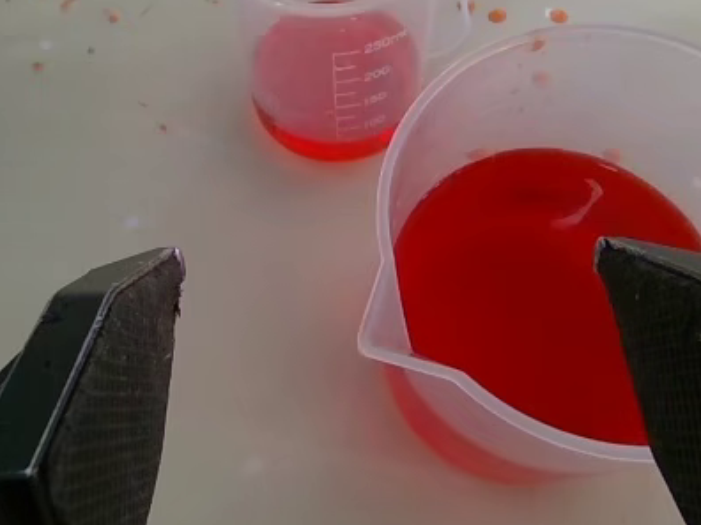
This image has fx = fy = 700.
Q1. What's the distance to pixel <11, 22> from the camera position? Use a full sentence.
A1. From the viewpoint of this photo, pixel <11, 22> is 29.2cm away.

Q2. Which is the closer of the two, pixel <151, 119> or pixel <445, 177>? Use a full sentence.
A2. Comparing pixel <151, 119> and pixel <445, 177>, the smaller distance from the camera belongs to pixel <445, 177>.

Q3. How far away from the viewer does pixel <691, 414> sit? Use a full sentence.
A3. Pixel <691, 414> appears at a camera distance of 7.8cm.

